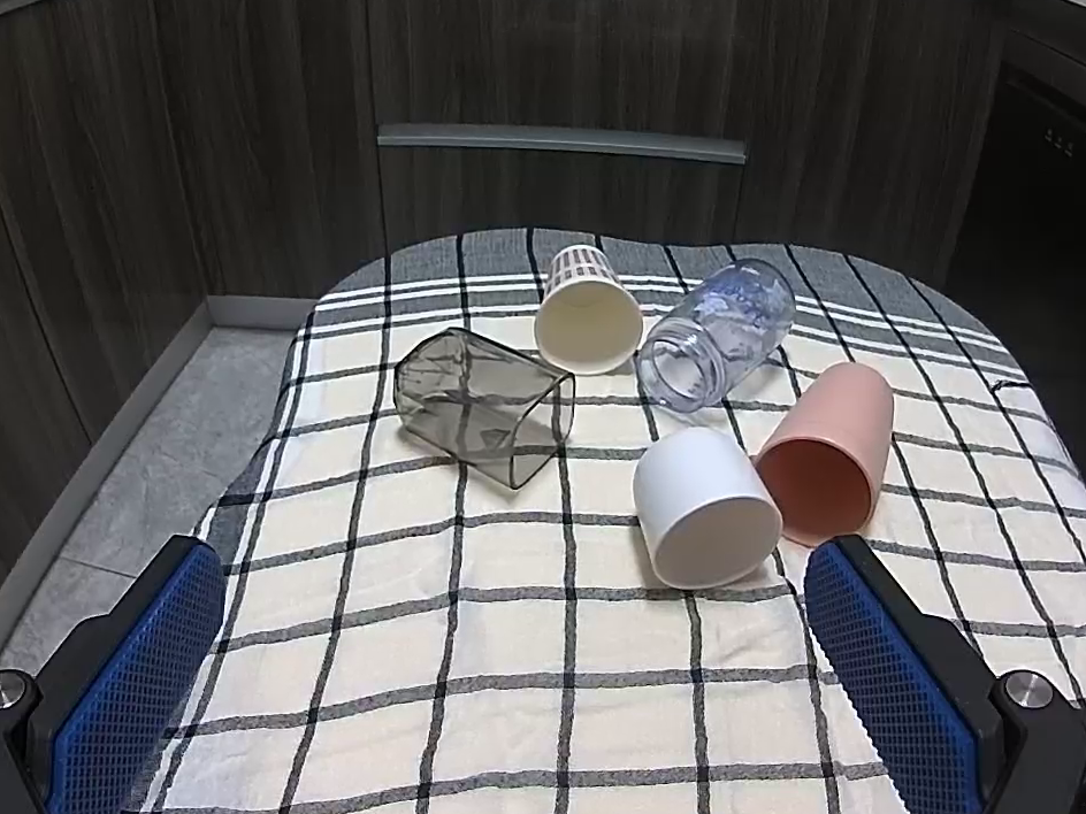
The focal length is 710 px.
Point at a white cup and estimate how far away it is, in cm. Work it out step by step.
Pixel: (710, 523)
Endpoints: (641, 525), (764, 488)
Span in pixels = √((764 − 641)² + (525 − 488)²) = 128 px
Real span ≈ 6.3 cm
Distance from the camera = focal length × real span ÷ span in pixels = 710 × 6.3 ÷ 128 = 34.9 cm
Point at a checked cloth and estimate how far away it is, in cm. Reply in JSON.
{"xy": [474, 788], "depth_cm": 26.1}
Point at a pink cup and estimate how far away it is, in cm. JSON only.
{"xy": [819, 461], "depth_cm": 37.3}
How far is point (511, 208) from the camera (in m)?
1.170
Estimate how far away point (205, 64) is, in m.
1.064
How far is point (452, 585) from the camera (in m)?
0.354
